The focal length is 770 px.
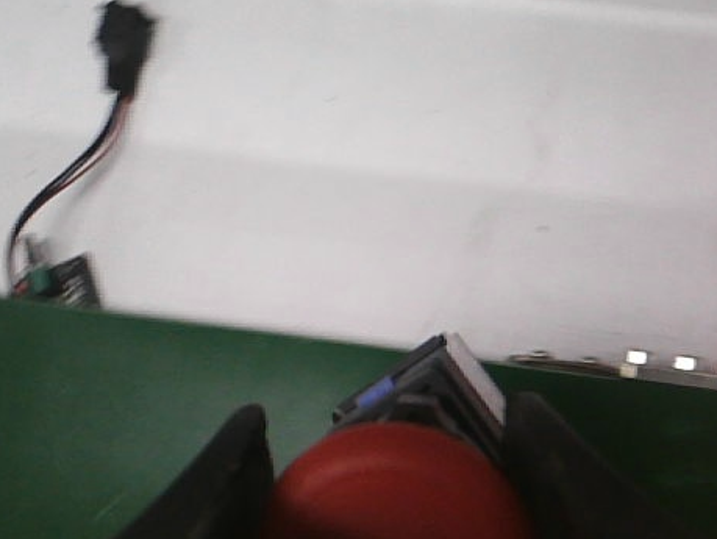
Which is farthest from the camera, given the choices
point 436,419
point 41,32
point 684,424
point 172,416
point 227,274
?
point 41,32

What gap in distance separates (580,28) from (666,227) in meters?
0.092

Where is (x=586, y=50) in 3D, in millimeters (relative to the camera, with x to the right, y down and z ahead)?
(96, -92, 322)

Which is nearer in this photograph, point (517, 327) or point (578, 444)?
point (578, 444)

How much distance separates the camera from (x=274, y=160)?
33.4 cm

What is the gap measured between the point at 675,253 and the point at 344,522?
248mm

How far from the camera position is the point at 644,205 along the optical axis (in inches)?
12.14

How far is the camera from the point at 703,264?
0.987 ft

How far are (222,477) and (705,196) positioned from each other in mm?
270

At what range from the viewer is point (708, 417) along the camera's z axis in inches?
9.01

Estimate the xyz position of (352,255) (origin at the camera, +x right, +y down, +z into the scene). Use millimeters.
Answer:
(-3, -6, 323)

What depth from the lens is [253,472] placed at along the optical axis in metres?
0.095

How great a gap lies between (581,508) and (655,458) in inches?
6.52

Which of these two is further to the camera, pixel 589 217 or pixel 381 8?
pixel 381 8

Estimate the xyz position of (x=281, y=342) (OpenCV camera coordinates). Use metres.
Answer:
(-0.025, 0.024, 0.250)

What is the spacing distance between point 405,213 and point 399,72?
0.063 meters

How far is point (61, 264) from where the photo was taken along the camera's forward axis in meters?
0.334

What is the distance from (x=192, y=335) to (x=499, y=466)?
16.4 cm

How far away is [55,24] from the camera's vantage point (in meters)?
0.357

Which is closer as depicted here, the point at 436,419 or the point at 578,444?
the point at 578,444

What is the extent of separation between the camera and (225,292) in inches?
12.89

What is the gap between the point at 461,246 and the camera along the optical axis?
31.7 centimetres

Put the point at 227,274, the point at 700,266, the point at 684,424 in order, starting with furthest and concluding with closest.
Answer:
the point at 227,274, the point at 700,266, the point at 684,424
